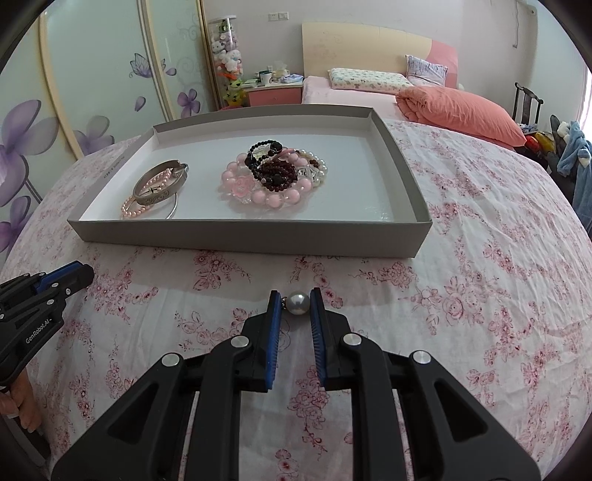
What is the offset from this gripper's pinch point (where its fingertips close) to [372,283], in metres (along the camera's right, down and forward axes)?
(0.046, -0.010, 0.006)

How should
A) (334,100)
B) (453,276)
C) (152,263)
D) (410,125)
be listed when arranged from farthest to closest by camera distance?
(334,100) > (410,125) > (152,263) > (453,276)

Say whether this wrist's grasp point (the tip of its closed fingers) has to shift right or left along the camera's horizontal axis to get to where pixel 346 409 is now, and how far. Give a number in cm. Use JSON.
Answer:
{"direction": "right", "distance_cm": 2.4}

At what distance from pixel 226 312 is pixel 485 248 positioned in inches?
8.01

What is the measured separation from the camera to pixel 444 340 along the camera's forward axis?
0.343 feet

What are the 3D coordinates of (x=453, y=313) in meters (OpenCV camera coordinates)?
(0.101, 0.047, 0.115)

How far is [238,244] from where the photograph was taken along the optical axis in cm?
14.4

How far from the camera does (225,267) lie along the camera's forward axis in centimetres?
14.9

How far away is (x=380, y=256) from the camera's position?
14.2 cm

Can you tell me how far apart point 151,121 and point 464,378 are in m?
1.668

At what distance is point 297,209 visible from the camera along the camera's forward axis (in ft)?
0.582

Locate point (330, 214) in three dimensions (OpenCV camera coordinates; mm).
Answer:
(27, -19, 172)

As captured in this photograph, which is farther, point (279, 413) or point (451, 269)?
point (451, 269)

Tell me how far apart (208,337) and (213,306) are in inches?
0.80

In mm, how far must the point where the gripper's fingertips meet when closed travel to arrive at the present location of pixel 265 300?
19

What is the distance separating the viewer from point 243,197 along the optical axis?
0.177 metres

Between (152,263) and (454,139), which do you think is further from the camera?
(454,139)

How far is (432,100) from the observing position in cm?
78.4

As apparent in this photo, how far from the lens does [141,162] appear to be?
0.265 meters

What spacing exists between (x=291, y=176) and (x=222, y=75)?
6.944ft

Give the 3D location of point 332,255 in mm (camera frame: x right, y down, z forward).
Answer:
(24, 10, 149)

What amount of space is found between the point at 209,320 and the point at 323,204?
12.0 centimetres

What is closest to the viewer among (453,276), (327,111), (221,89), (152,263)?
(453,276)

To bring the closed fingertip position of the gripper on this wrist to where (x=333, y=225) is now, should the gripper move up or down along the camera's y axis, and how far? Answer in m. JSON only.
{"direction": "up", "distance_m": 0.044}

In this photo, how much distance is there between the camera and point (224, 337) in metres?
0.118

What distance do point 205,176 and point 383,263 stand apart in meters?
0.187

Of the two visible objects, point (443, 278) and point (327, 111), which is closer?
point (443, 278)
